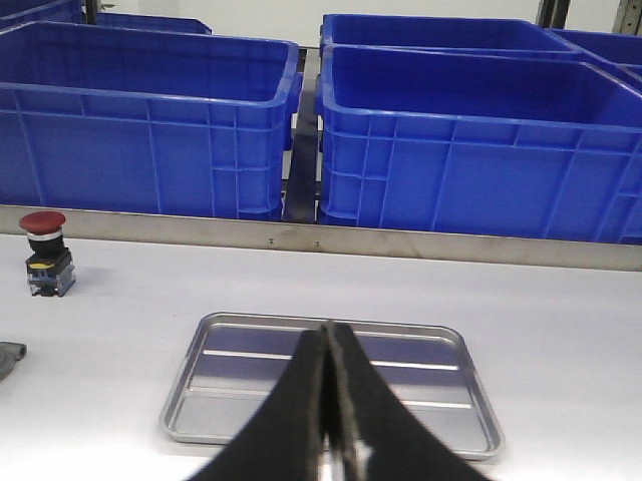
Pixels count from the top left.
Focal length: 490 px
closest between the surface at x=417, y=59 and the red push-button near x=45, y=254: red push-button near x=45, y=254
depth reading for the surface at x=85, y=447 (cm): 32
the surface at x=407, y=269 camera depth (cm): 53
